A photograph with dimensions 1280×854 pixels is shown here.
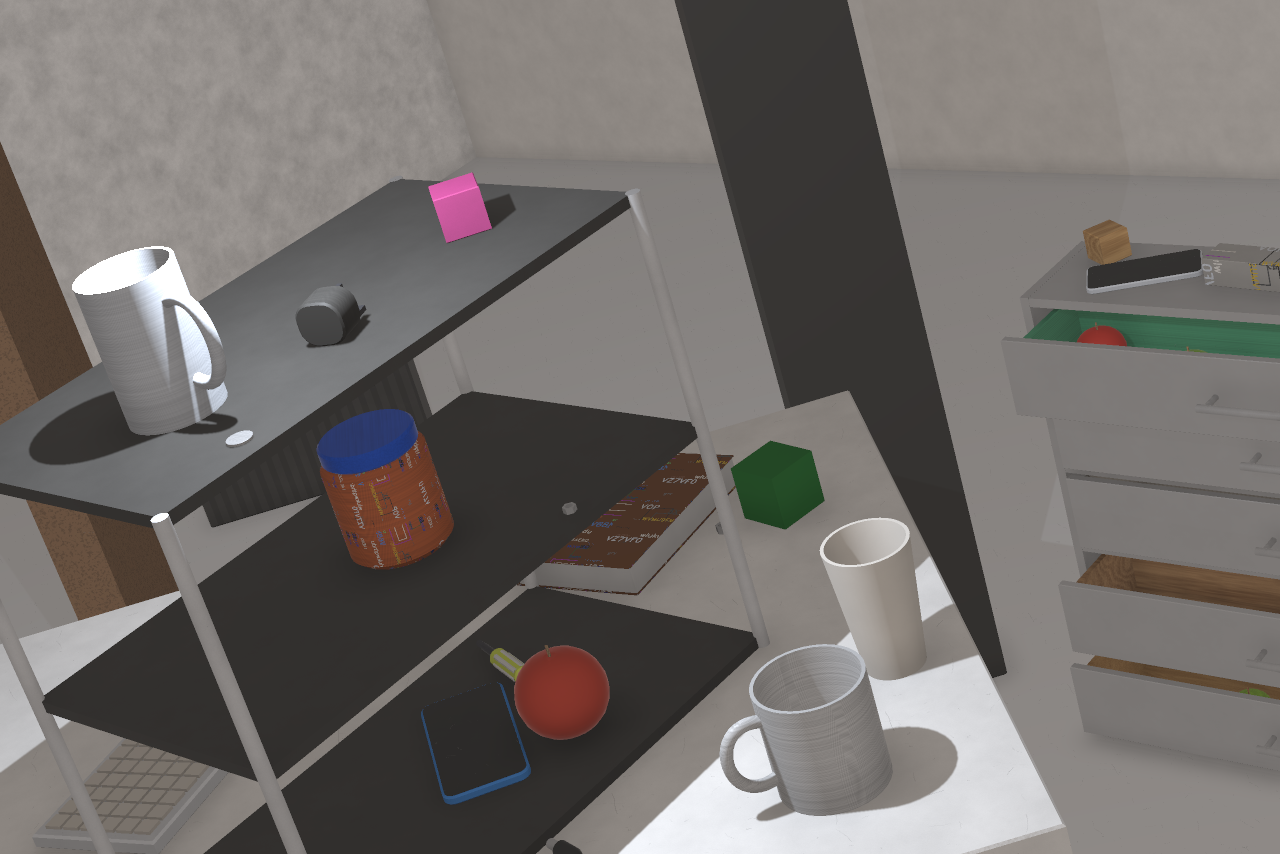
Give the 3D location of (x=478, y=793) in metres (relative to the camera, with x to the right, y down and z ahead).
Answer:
(-0.127, 0.289, 1.875)

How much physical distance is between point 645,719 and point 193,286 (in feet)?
12.90

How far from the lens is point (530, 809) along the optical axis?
184.2 centimetres

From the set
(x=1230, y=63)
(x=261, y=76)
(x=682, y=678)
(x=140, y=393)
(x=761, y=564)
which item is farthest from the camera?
(x=261, y=76)

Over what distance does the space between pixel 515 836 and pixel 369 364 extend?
40.5 cm

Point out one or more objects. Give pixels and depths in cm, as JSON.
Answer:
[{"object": "charger", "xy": [328, 315], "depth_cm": 167.9}, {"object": "jar", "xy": [384, 489], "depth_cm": 177.6}]

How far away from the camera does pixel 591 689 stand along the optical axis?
188.4 centimetres

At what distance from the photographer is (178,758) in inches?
80.43

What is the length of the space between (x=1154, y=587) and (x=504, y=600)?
1479mm

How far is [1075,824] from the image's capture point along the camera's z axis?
3.19 meters

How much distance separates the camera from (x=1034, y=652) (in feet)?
11.72

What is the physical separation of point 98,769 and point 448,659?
316 mm

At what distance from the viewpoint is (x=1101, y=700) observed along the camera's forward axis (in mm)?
3285

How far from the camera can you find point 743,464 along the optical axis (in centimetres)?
216.1

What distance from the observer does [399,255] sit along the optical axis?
181.9 centimetres

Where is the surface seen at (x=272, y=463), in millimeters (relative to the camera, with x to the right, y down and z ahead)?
(-722, 72, 4681)

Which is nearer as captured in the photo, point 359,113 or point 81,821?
point 81,821

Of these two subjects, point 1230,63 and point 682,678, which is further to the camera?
point 1230,63
